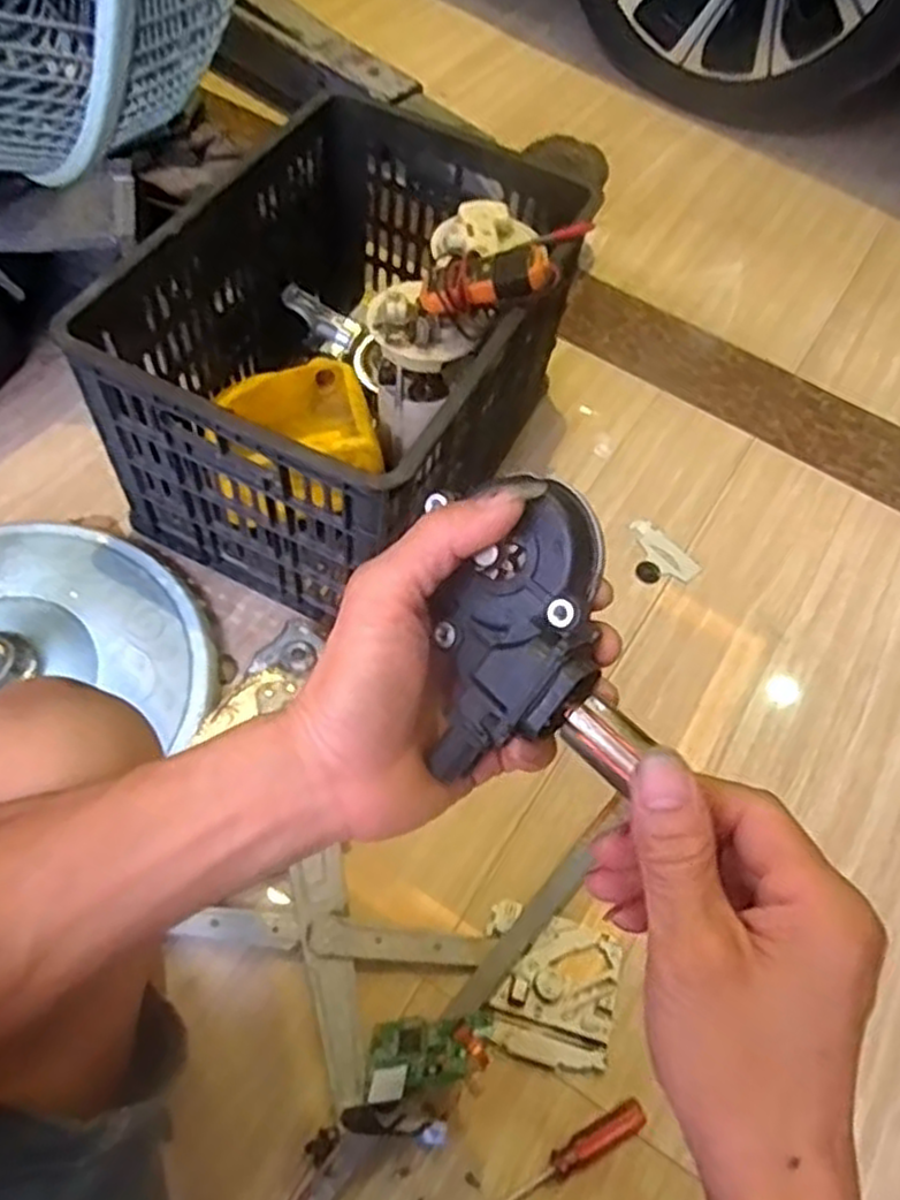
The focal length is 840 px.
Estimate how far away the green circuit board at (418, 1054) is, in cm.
67.7
